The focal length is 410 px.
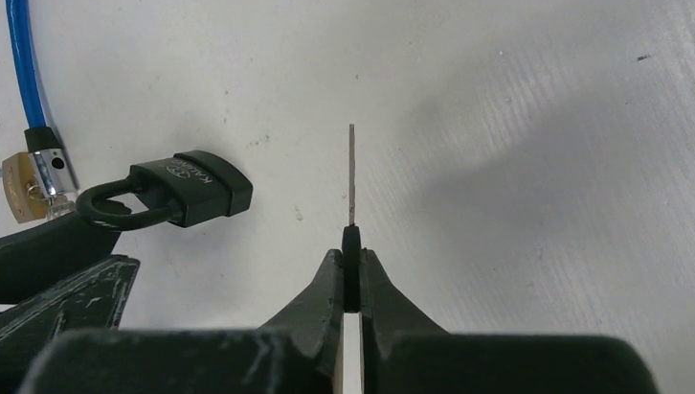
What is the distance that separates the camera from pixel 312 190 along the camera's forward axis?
9.17 inches

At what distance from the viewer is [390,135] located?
0.655ft

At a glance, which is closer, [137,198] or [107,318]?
[107,318]

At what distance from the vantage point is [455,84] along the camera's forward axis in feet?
0.581

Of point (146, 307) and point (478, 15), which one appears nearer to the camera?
point (478, 15)

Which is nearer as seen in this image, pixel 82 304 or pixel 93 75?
pixel 82 304

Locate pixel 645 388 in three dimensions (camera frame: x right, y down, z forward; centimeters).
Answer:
(2.3, 1.5, 3.1)

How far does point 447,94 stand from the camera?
18.0 centimetres

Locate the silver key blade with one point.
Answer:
(351, 175)

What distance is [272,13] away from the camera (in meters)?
0.218

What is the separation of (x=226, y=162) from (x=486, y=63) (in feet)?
0.545

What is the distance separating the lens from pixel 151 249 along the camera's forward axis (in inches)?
13.30

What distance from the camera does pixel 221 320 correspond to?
1.021 ft

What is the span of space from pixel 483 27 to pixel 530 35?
19 mm

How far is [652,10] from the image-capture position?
13.6 centimetres

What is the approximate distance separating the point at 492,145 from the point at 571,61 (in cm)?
4.2

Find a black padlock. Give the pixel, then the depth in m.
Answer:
(181, 190), 0.231 m

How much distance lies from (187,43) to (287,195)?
4.46 inches

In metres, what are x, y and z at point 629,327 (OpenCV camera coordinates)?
(0.115, 0.053, 0.163)
